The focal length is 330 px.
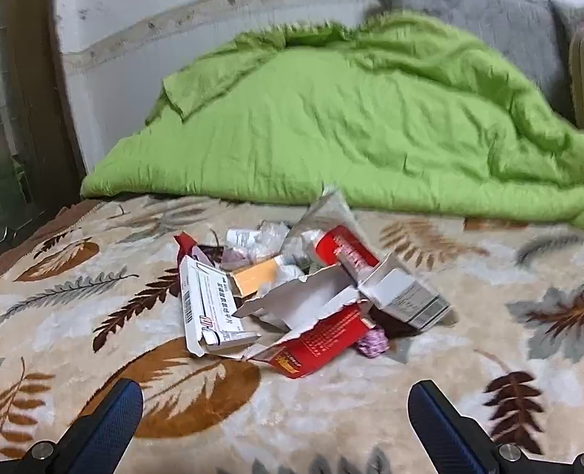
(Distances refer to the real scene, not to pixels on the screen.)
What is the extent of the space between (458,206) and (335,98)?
0.323 metres

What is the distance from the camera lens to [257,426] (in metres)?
0.190

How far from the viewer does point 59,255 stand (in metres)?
0.456

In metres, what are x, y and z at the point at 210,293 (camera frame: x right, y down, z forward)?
(-0.076, 0.052, 0.293)

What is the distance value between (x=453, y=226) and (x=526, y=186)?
0.185m

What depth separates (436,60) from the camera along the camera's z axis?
1.963ft

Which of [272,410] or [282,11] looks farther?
[282,11]

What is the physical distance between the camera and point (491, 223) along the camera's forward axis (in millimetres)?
466

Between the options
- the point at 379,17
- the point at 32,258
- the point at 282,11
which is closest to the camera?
the point at 32,258

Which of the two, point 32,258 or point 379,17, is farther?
point 379,17

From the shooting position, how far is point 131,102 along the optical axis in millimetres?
1012

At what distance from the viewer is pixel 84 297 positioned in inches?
13.76

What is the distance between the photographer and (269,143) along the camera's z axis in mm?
587

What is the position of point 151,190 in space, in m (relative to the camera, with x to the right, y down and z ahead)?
(-0.294, -0.105, 0.643)

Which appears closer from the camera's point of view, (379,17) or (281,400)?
(281,400)

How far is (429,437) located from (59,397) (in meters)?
0.282

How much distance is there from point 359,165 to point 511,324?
386mm

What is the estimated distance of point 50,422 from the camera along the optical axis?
179 millimetres

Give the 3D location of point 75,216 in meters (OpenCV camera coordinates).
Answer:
(-0.496, -0.067, 0.641)

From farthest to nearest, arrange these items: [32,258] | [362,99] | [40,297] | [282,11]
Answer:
[282,11], [362,99], [32,258], [40,297]

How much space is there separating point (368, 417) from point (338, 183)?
0.405 meters

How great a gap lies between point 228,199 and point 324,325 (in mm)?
439

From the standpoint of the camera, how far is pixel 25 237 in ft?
2.701
